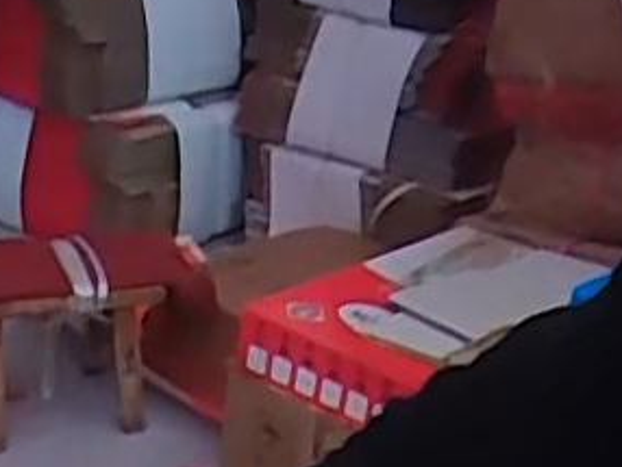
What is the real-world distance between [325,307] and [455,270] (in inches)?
9.33

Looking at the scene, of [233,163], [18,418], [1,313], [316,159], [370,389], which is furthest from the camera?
[233,163]

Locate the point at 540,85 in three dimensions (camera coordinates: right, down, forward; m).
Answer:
(0.282, -0.182, 1.497)

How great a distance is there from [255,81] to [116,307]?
1.832ft

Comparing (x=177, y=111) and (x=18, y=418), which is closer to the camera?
(x=18, y=418)

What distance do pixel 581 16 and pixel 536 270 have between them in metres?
0.312

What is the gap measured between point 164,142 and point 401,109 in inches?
15.86

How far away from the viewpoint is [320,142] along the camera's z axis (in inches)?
75.32

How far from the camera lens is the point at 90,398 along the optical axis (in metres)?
1.678

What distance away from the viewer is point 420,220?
186.0 cm

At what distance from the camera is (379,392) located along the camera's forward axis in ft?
3.911

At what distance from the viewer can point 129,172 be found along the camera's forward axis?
1.941 m

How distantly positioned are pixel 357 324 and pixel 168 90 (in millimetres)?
854

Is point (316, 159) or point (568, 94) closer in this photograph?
point (568, 94)

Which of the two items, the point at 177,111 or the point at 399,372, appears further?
the point at 177,111

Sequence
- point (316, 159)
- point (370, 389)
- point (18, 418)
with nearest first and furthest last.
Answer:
point (370, 389) → point (18, 418) → point (316, 159)

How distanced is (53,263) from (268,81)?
1.954 feet

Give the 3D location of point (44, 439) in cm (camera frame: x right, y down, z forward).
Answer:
(-34.3, 26.6, 157.6)

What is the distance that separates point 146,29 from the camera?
1.906 meters

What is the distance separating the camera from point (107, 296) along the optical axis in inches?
58.91

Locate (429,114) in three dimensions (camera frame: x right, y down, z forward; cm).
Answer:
(17.7, -17.9, 182.5)

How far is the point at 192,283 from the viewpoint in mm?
1573

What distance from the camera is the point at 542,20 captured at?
4.788 ft
